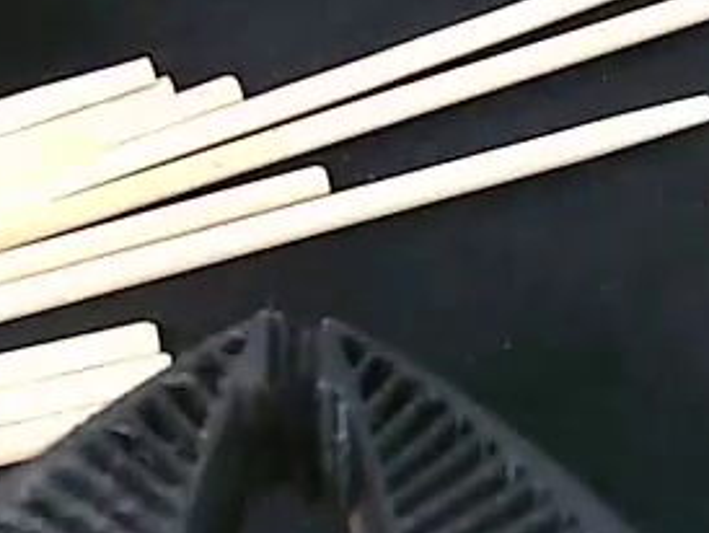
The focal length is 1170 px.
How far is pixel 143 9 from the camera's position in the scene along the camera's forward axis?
0.214 metres

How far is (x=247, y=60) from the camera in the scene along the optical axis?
210 millimetres

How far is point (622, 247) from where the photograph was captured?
0.649ft

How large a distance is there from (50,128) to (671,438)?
113 mm

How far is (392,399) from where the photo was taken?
0.121 metres

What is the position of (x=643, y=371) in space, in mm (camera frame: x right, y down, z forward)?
(46, 17, 190)

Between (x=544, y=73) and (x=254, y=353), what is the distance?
0.101m

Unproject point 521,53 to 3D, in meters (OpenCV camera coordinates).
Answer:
(0.030, -0.038, 0.206)

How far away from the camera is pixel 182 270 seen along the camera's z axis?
0.195 metres

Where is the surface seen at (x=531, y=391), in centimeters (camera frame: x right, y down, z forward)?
(2.8, 2.0, 18.9)

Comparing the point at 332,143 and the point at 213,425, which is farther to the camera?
the point at 332,143

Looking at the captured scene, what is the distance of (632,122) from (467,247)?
0.120ft

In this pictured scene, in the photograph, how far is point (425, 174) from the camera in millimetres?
198

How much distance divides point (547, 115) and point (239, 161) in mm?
55

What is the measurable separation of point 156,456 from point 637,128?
12.1 cm

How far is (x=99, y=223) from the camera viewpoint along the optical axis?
0.645 ft

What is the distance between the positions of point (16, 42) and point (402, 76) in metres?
0.071

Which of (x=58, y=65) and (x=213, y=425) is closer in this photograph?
(x=213, y=425)

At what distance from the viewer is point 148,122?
0.651 feet

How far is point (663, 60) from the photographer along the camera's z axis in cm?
20.9
